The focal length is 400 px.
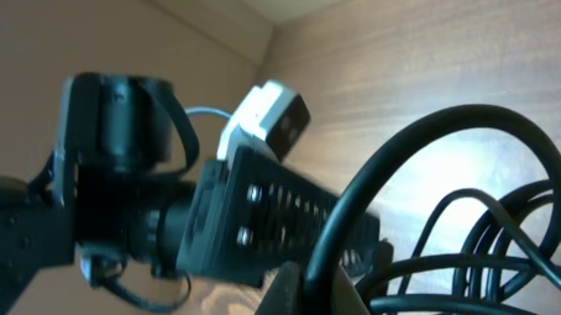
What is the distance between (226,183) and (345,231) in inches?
4.56

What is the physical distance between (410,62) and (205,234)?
481mm

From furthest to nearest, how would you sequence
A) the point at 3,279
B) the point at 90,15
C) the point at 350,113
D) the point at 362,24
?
the point at 90,15 > the point at 362,24 > the point at 350,113 > the point at 3,279

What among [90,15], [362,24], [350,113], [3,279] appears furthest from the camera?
[90,15]

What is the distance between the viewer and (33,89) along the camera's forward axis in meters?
0.725

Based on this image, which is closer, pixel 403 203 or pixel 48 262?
pixel 48 262

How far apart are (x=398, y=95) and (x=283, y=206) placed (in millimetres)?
428

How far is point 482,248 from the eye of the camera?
0.583 ft

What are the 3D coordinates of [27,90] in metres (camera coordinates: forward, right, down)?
(0.721, -0.434, -0.116)

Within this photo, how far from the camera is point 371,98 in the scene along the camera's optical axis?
0.620 m

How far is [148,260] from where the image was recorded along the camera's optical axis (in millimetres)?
258

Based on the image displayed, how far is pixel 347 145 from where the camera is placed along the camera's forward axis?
0.628 m

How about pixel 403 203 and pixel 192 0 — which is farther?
pixel 192 0

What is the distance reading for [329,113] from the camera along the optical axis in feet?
2.271

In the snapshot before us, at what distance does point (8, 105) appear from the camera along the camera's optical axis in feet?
2.322

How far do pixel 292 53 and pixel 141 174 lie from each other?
65.4 cm

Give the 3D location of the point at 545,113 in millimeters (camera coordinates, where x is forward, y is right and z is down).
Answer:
(398, 281, -47)

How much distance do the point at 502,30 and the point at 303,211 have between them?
1.378 ft

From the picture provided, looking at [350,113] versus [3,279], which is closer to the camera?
[3,279]

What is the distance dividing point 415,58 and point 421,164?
0.563 feet

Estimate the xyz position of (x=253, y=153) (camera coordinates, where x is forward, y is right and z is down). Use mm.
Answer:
(199, -12, -2)

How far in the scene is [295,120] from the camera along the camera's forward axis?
283 mm

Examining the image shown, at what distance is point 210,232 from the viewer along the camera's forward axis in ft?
0.626
